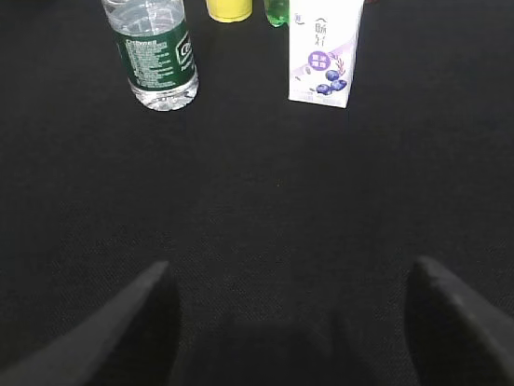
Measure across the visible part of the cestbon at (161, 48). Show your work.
Real size ≈ 5.2 cm
Edges: (119, 54), (191, 44)
Size in the image = √((191 - 119)² + (54 - 44)²) = 73 px
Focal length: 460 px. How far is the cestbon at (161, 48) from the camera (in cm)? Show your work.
Distance = focal length × real size / size in the image = 460 × 5.2 / 73 = 32.8 cm
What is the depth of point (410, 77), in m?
0.39
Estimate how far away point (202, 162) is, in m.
0.33
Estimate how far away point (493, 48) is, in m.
0.41
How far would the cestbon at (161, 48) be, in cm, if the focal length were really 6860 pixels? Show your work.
Distance = focal length × real size / size in the image = 6860 × 5.2 / 73 = 488.7 cm
